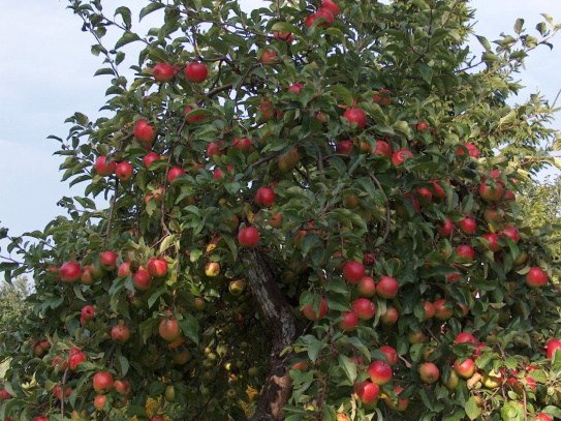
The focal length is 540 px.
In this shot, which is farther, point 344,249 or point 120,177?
point 120,177

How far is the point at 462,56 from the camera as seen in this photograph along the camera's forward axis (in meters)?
2.62

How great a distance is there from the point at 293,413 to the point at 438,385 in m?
0.62

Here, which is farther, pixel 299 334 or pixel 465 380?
pixel 299 334

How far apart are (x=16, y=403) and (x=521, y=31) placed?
3208mm

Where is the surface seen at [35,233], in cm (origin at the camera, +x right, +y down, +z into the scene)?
(-132, 12, 290)

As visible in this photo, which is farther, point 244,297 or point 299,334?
point 244,297

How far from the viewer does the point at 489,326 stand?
2328mm

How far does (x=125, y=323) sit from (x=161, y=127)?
92 centimetres

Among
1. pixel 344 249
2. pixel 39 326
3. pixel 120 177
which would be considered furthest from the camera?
pixel 39 326

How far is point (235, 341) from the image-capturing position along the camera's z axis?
11.8ft

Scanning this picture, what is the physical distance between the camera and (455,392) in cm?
229

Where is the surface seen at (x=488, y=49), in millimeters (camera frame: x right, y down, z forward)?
(1087, -844, 2806)

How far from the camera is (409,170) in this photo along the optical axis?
87.6 inches

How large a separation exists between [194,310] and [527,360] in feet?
5.39

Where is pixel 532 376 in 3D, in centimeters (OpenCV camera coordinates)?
(101, 66, 217)

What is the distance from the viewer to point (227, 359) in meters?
3.45

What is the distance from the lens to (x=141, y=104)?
8.31 ft

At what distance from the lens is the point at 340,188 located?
1.96 meters

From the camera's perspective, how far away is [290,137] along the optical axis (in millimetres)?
2287

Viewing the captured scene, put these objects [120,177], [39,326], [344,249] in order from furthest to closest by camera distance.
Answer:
[39,326]
[120,177]
[344,249]

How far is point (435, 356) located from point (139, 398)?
4.59 ft

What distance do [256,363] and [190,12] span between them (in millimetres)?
2326
